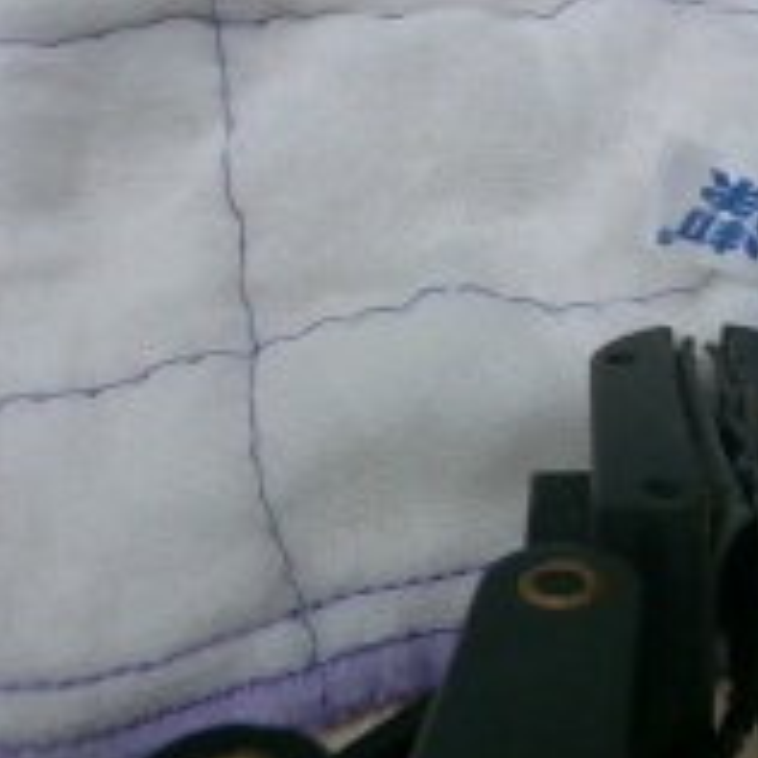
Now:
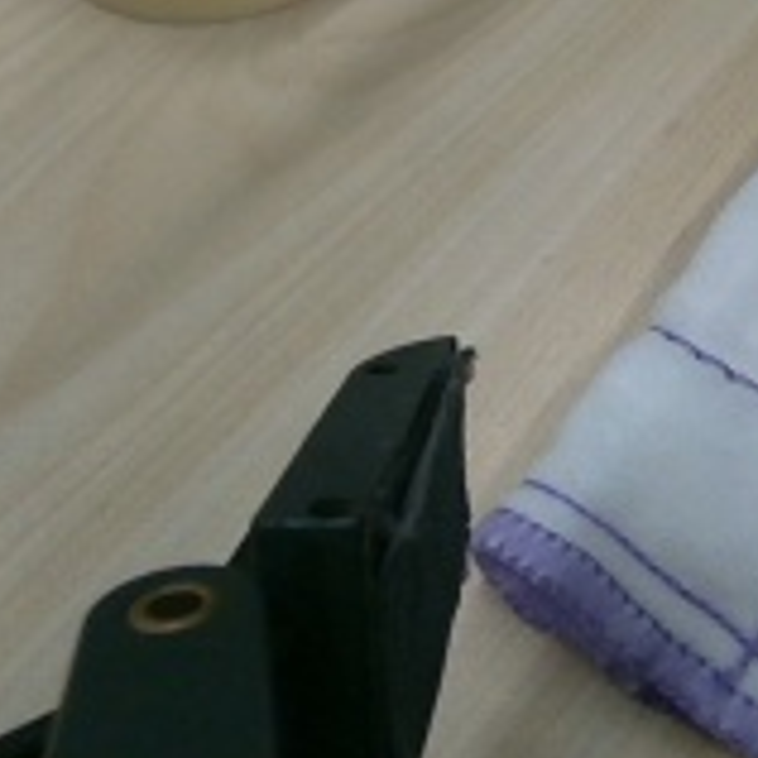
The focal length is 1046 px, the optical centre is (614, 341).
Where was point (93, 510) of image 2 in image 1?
out of view
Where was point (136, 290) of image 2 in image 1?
out of view
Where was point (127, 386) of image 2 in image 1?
out of view
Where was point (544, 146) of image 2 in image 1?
out of view
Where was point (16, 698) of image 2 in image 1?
out of view
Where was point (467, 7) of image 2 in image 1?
out of view
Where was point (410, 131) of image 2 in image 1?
out of view
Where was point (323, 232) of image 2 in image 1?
out of view
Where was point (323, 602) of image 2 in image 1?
on the gripper
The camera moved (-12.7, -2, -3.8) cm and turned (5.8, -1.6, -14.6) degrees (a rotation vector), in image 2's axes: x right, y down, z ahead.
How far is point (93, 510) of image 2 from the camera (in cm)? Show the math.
Same point in image 1: out of view, so can't triangulate
Depth ≈ 14.9 cm
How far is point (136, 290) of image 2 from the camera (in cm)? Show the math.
Same point in image 1: out of view, so can't triangulate
Depth ≈ 16.9 cm
